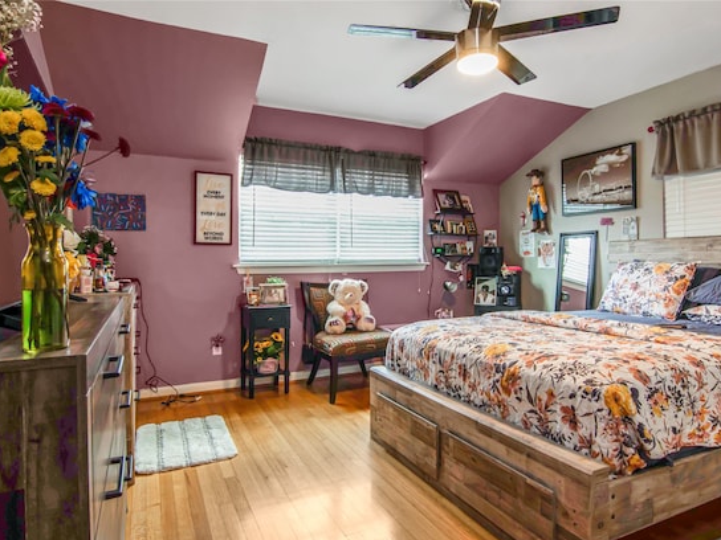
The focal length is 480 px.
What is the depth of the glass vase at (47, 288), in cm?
91.0
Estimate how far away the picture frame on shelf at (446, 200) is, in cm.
516.8
